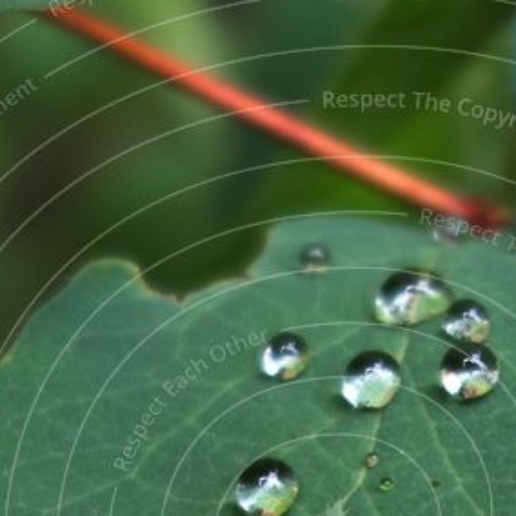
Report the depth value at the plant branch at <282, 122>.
Approximately 3.9 inches.
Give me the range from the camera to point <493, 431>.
Approximately 3.5 inches.
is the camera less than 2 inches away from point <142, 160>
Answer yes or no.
No.
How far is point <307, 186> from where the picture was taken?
Approximately 3.9 inches.
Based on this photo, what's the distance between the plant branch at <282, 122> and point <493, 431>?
Approximately 0.7 inches.
